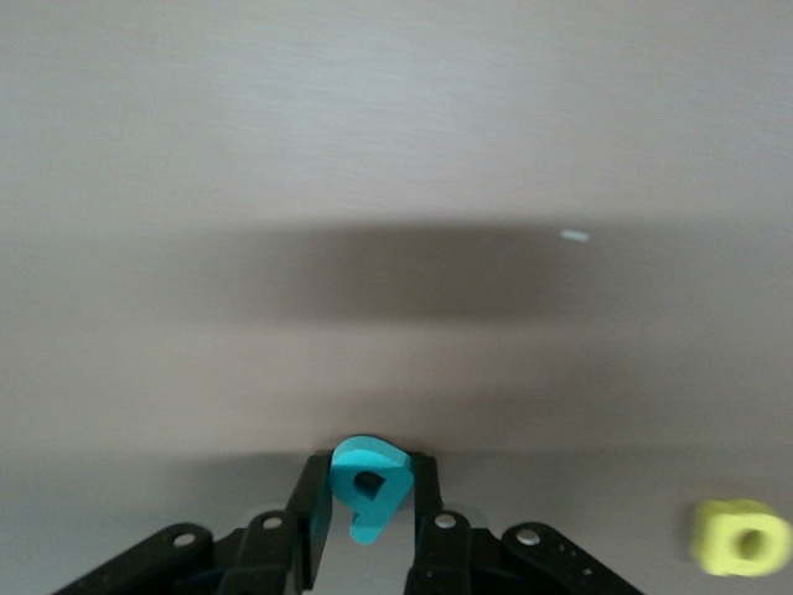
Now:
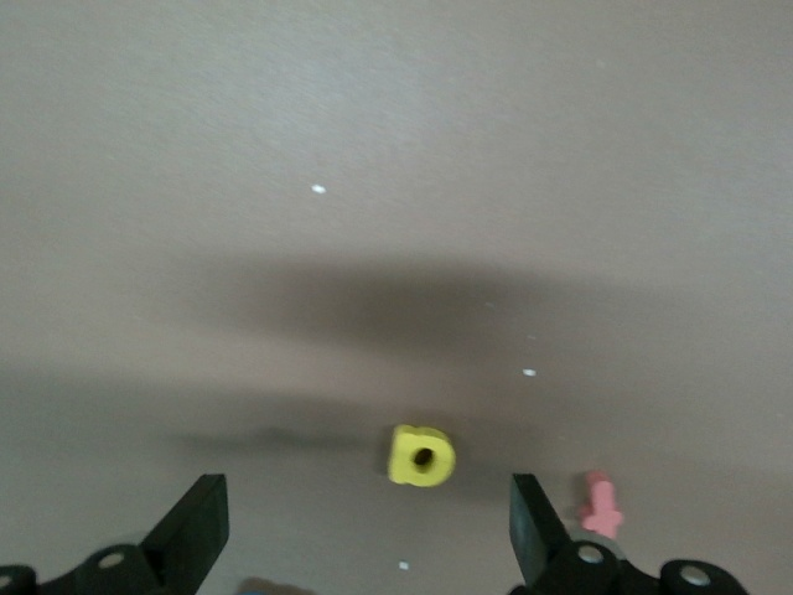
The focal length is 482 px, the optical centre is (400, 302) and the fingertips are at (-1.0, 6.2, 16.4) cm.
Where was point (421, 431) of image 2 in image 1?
[740, 508]
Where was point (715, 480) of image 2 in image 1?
out of view
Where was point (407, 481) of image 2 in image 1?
[729, 572]
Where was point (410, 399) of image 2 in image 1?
[714, 467]
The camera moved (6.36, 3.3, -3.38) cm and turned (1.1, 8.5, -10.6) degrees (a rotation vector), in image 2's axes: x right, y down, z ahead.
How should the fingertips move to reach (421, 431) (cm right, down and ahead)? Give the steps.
Same point in image 1: (740, 508)
Lens distortion: small
Without the rotation = (740, 508) rotated by (-1.1, -8.5, 10.6) degrees = (605, 551)
Disparity in x = 605 - 421 = 184 px
Pixels from centre = 605 - 400 = 205 px
Depth = (focal length * move right - pixels from centre * move ahead) / disparity = (482 * 6.36 - 205 * (-3.38)) / 184 = (3065.52 - (-692.9)) / 184 = 3758.42 / 184 = 20.4 cm
Right of the camera = (x - centre x) * depth / focal length = (421 - 400) * 20.4 / 482 = 0.9 cm
Down from the camera = (y - centre y) * depth / focal length = (431 - 302) * 20.4 / 482 = 5.5 cm
Offset = (right, down, depth) - fingertips = (0.9, 5.5, 20.4) - (-1.0, 6.2, 16.4) = (1.9, -0.7, 4.0) cm
Is that point where the fingertips would close? no
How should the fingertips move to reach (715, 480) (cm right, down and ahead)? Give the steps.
Same point in image 1: out of view, so can't triangulate
Depth: about 21.9 cm
Right of the camera: about 14.5 cm
Down from the camera: about 8.2 cm
Offset = (right, down, depth) - fingertips = (14.5, 8.2, 21.9) - (-1.0, 6.2, 16.4) = (15.5, 2.0, 5.5) cm
Is that point where the fingertips would close? no
